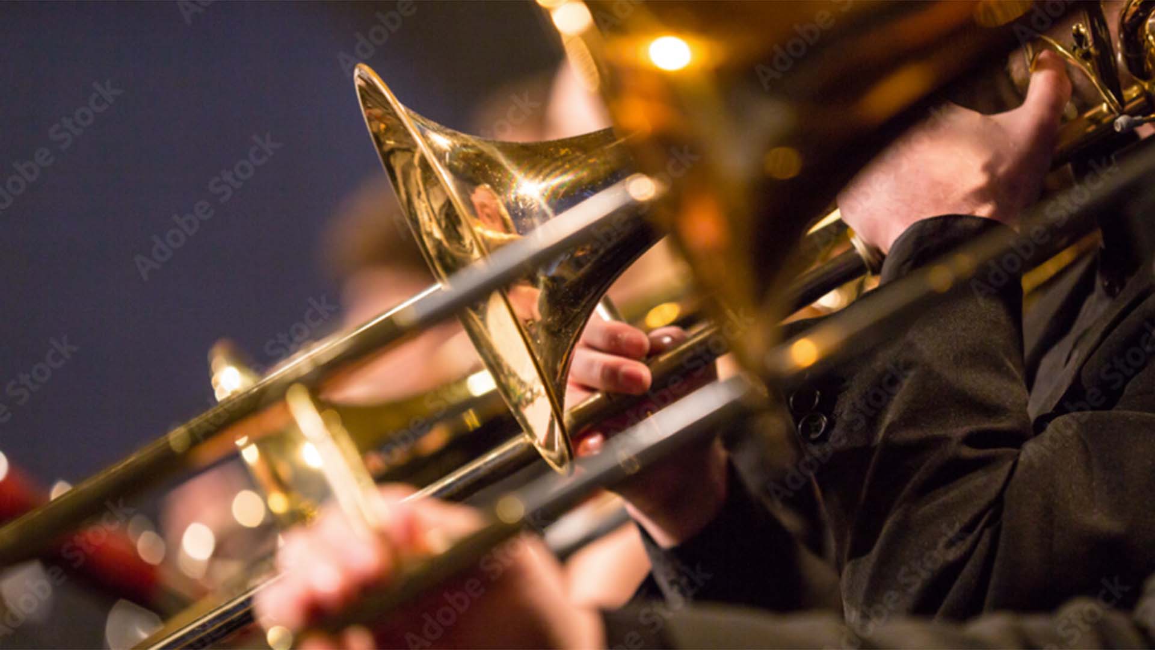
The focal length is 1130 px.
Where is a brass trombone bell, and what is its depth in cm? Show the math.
Location: (503, 213)
Edges: (367, 67), (572, 452)
Size in pixels = √((572 - 367)² + (452 - 67)²) = 436 px
Actual size ≈ 21.0 cm
Distance from the camera = focal length · actual size / size in pixels = 1130 · 21.0 / 436 = 54.4 cm
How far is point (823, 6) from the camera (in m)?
0.437
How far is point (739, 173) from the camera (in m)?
0.427
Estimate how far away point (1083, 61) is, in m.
0.568
